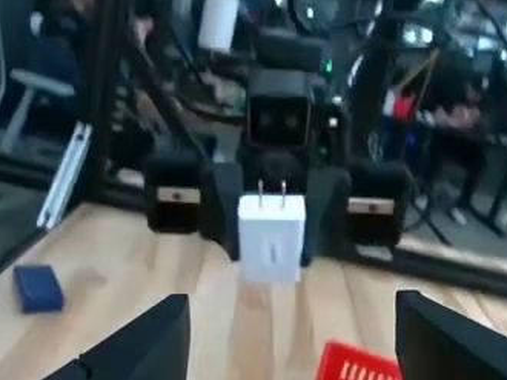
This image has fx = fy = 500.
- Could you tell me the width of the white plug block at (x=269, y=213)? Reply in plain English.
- It measures about 35 mm.
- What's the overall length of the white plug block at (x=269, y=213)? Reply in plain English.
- Maybe 51 mm.
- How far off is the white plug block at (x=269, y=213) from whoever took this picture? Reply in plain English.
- Approximately 274 mm.
